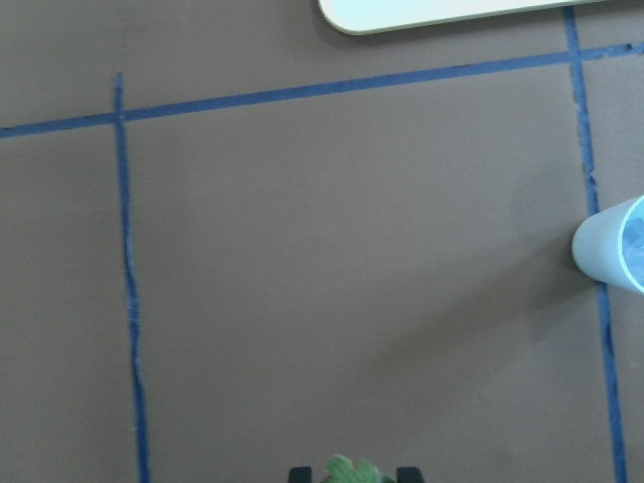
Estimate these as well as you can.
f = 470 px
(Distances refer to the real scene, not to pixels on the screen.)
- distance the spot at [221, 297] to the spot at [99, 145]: 6.8 inches.
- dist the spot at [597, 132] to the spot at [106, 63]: 17.0 inches.
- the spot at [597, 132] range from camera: 15.7 inches.
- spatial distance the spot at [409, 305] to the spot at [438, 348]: 1.7 inches.
